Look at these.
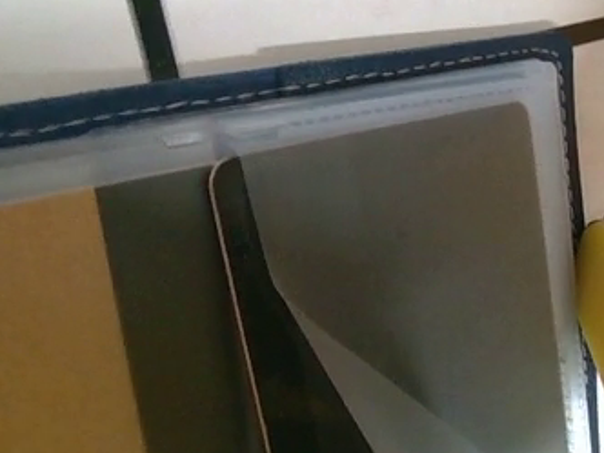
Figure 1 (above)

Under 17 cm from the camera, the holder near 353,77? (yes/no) yes
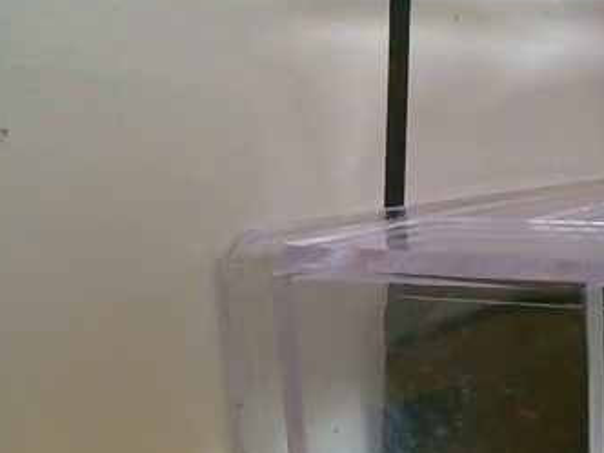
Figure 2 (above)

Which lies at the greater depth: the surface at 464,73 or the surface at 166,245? The surface at 464,73 sits farther back.
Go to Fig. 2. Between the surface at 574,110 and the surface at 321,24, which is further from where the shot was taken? That would be the surface at 574,110.
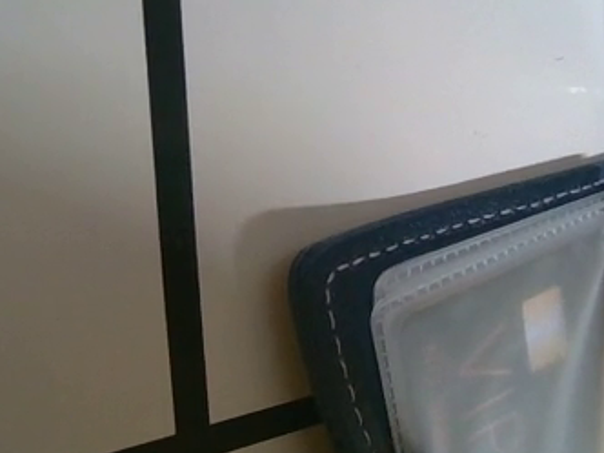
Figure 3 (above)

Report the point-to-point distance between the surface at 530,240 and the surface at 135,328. About 5.6 cm, straight-line.
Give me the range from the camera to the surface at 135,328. It's roughly 7.6 cm from the lens.
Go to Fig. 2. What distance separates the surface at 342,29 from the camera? Looks like 10.4 cm.
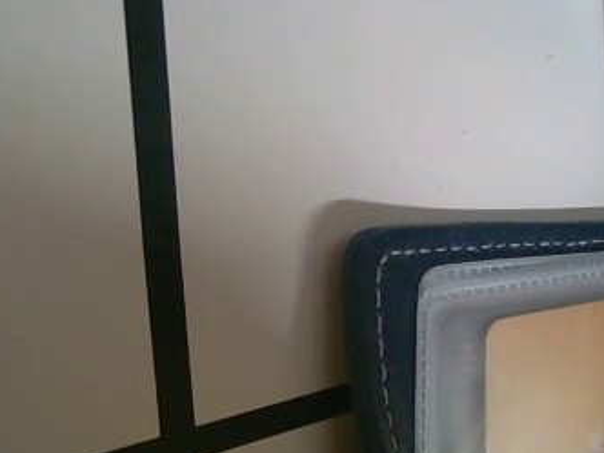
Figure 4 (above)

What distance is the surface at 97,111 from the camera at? The surface at 97,111 sits about 7.1 cm away.
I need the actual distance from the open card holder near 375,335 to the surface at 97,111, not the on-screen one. Straight line: 4.0 cm.
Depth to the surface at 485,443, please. The surface at 485,443 sits about 9.9 cm away.
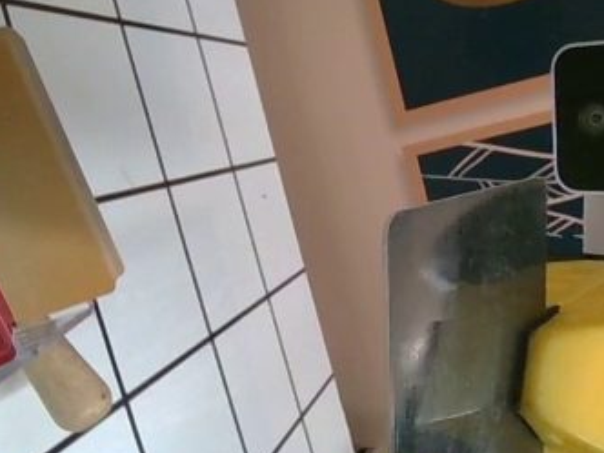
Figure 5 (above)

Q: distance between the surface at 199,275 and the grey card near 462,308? Somewhere around 37.1 cm.
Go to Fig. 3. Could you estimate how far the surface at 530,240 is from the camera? Around 10.1 cm.
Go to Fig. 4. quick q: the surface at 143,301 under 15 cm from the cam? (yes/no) yes
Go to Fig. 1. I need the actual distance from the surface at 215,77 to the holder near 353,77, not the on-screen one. 2.0 cm or so.
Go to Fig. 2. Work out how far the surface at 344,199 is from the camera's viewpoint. The surface at 344,199 sits about 10.6 cm away.
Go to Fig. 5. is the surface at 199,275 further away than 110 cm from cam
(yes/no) no
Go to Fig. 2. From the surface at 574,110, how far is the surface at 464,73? Close to 2.9 cm.
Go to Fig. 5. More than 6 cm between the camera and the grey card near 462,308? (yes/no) yes
